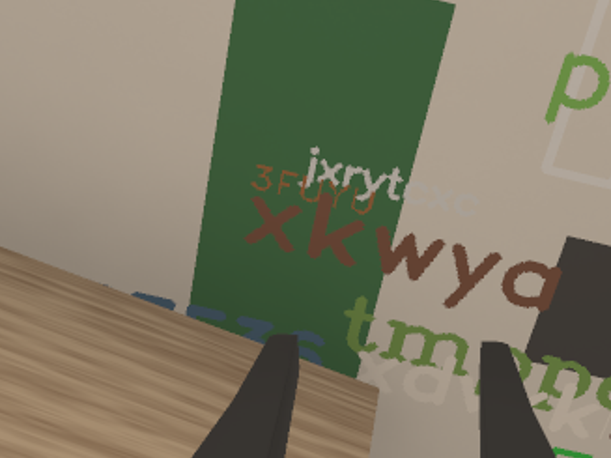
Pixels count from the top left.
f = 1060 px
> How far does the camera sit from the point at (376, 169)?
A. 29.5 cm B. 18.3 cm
B. 18.3 cm
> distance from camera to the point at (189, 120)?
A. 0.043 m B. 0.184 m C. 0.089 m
B. 0.184 m
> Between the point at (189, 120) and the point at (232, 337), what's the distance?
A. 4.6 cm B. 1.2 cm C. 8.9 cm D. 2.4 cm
A. 4.6 cm
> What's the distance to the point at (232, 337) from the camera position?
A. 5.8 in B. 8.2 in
B. 8.2 in
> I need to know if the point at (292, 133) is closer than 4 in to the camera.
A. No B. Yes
A. No
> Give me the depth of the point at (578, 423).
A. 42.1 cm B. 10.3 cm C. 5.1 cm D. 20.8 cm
D. 20.8 cm
